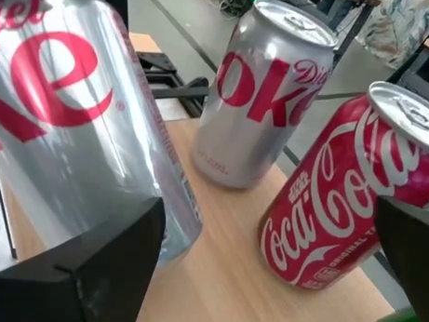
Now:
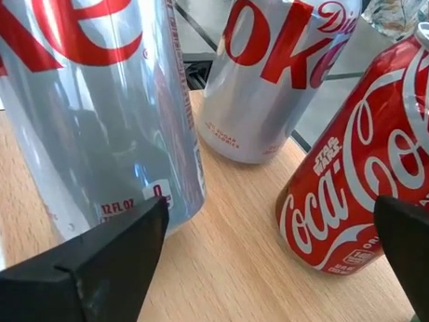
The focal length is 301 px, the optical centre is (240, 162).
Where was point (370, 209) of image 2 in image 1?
[334, 233]
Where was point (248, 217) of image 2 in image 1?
[234, 236]
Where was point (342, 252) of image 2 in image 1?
[312, 270]
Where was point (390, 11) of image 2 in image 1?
[382, 35]
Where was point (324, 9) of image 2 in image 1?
[299, 66]
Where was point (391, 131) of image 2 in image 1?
[346, 171]
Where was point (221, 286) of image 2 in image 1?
[206, 297]
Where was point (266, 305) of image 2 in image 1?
[246, 315]
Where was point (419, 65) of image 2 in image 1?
[367, 120]
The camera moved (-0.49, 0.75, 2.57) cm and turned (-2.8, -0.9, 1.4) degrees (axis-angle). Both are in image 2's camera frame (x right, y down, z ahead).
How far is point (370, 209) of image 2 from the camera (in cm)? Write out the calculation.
In image 1: (334, 233)
Lens distortion: small
With the camera's turn undone = (334, 233) rotated by (2.8, 0.9, -1.4) degrees = (340, 216)
Parallax in x = 340 - 370 = -30 px
Pixels from centre = 340 - 240 = 100 px
Depth = (focal length × move right - pixels from centre × move ahead) / parallax = (301 × (-0.49) - 100 × 2.57) / (-30) = (-147.49 - 257) / (-30) = -404.49 / (-30) = 13.5 cm
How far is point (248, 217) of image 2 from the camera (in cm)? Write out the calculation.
In image 1: (234, 236)
Lens distortion: small
With the camera's turn undone = (234, 236) rotated by (2.8, 0.9, -1.4) degrees = (240, 221)
Parallax in x = 240 - 248 = -8 px, too small to triangulate
Estimated depth ≈ 18.4 cm
